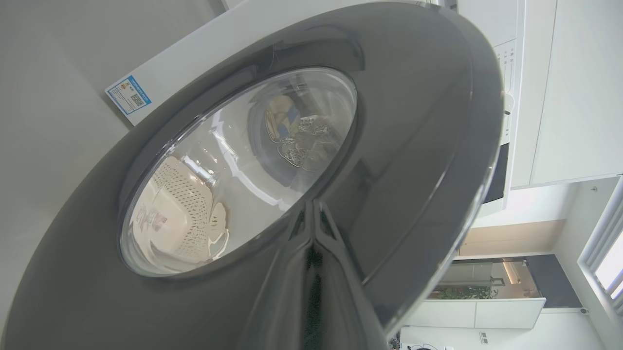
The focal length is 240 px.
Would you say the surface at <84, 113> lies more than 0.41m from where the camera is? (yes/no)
Yes.
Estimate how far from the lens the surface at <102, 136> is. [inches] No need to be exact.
Close to 22in.
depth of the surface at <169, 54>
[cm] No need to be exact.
The surface at <169, 54> sits about 47cm away.
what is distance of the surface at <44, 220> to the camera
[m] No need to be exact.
It's roughly 0.44m from the lens.
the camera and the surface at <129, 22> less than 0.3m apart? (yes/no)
No.
